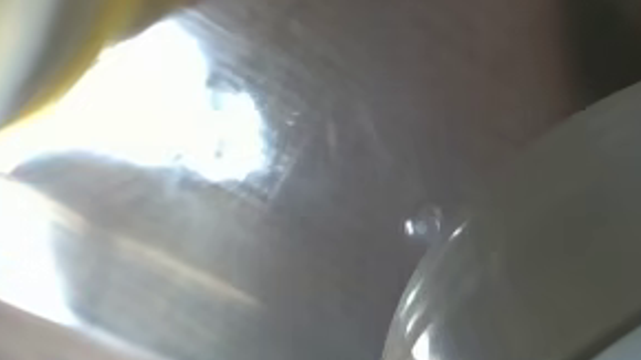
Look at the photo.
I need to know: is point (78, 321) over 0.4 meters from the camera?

No.

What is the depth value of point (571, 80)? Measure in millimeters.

About 180 millimeters.

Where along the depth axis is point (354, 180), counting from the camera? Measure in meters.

About 0.193 meters.

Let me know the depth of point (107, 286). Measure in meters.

About 0.209 meters.

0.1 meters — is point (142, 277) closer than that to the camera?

No.

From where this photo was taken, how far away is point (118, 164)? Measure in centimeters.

About 19.6 centimeters.

